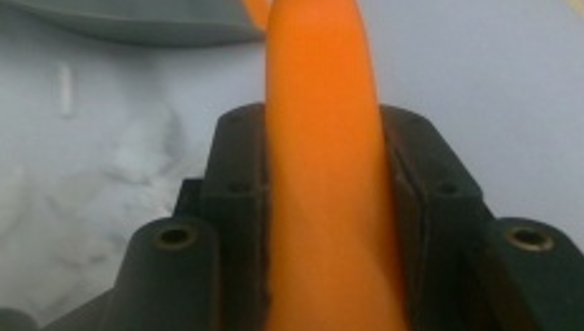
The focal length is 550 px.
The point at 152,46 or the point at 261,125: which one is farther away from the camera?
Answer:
The point at 152,46 is farther.
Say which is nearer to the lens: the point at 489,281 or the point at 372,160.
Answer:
Going with the point at 489,281.
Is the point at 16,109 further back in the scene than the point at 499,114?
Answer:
No
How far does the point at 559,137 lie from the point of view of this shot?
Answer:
I'd estimate 26 centimeters.
